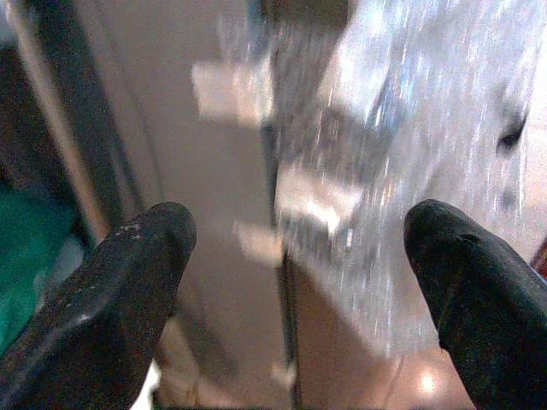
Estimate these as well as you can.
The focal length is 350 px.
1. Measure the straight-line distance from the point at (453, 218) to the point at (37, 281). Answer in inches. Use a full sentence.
The 3D distance between the point at (453, 218) and the point at (37, 281) comes to 18.3 in.
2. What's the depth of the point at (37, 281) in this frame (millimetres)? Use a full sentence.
The distance from the camera to the point at (37, 281) is 407 mm.
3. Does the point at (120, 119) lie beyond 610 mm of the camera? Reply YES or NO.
NO
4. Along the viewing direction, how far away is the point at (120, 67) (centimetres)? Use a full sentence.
From the viewpoint of this photo, the point at (120, 67) is 30.5 cm away.
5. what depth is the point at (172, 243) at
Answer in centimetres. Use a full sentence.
Looking through the camera, the point at (172, 243) is about 8.3 cm away.
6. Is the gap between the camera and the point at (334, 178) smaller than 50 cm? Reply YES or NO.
YES
